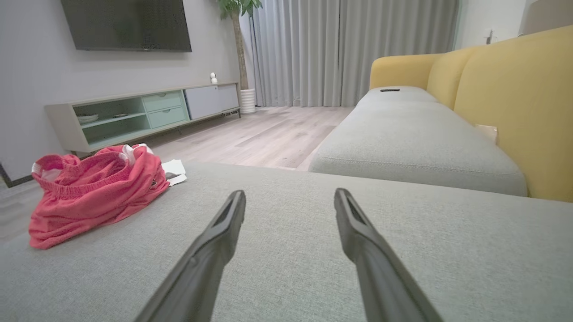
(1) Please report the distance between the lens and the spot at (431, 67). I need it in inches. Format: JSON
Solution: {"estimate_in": 88.3}
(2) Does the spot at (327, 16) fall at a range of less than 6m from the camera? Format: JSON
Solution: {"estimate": true}
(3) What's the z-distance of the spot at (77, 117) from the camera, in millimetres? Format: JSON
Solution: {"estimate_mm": 1618}
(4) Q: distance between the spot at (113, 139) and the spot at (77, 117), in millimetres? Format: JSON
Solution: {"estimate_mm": 284}
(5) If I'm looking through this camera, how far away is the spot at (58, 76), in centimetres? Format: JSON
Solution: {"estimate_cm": 164.8}
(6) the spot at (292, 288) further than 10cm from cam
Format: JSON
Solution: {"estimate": true}
